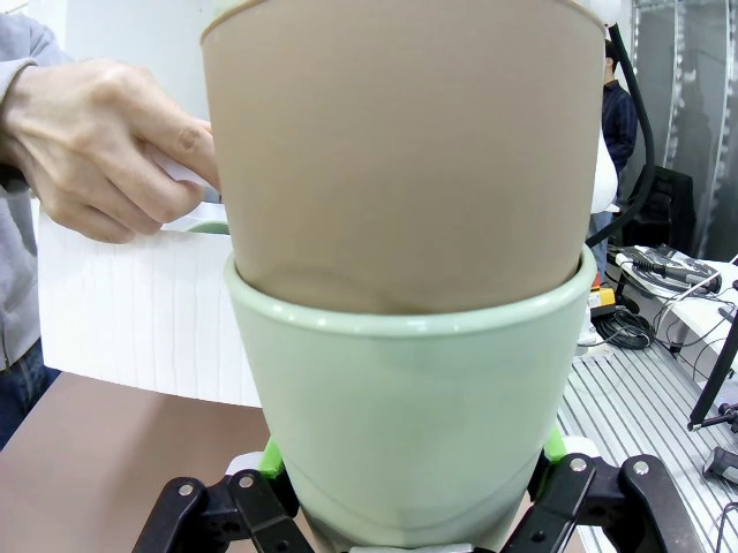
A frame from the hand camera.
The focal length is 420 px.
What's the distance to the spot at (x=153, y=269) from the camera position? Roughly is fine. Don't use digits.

One hundred eighty-two millimetres.

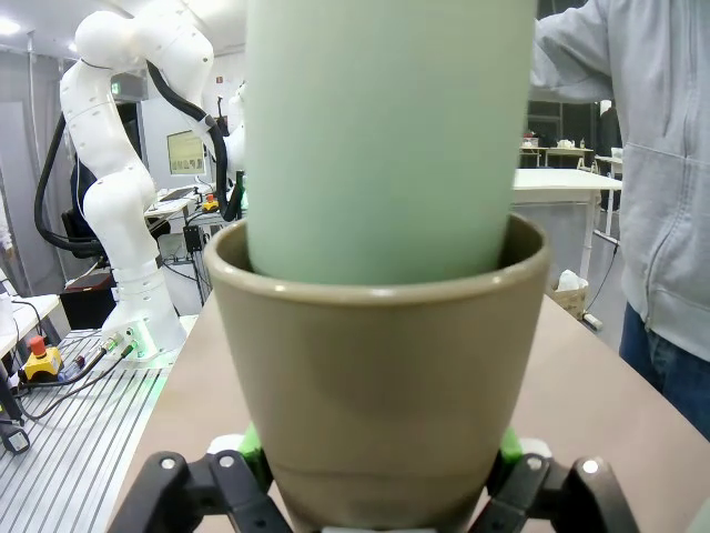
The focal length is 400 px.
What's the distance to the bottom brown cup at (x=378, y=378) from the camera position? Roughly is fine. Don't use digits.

Sixty-eight millimetres.

